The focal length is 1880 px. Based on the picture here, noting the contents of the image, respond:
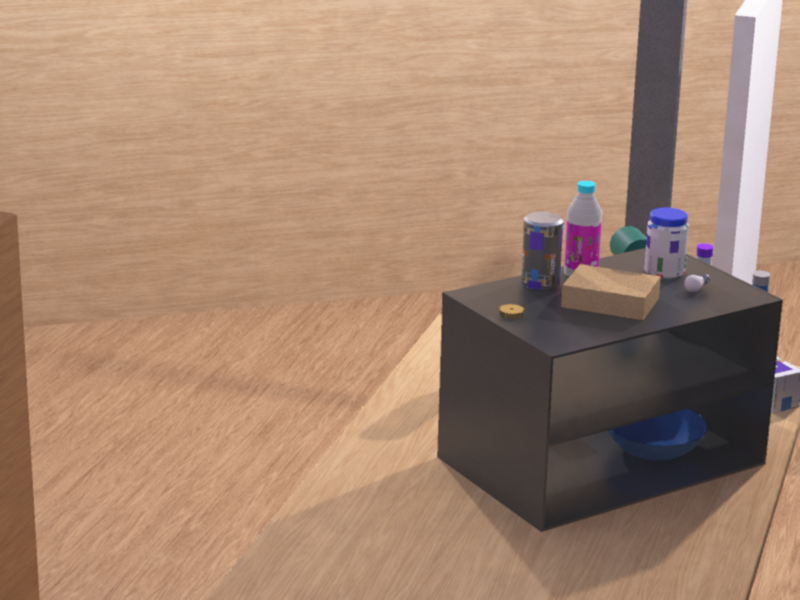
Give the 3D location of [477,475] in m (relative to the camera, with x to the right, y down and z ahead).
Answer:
(0.131, 0.296, 3.177)

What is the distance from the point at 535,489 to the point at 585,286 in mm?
344

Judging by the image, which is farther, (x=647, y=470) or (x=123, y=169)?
(x=123, y=169)

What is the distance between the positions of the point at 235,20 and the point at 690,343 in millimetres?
2409

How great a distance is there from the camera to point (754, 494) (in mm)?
3177

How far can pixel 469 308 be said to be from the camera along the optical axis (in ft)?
10.173

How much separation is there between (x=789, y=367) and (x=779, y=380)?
0.161 ft

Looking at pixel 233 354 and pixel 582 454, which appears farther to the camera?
pixel 233 354

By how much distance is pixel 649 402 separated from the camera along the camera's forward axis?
3136mm

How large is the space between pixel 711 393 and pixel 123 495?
1890 millimetres

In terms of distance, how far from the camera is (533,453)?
3.017 metres

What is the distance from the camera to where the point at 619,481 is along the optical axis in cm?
319.9

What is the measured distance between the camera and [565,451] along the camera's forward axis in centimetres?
330.0

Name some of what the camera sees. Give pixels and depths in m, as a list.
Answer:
- can (542, 251): 3.146 m
- jar (667, 243): 3.210 m

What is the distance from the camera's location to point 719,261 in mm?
4618

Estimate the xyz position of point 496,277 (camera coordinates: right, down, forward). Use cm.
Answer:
(30.3, -7.1, 592.1)

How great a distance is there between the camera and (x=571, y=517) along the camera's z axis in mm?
3078

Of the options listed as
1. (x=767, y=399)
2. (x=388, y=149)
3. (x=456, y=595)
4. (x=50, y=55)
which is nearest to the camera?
(x=456, y=595)
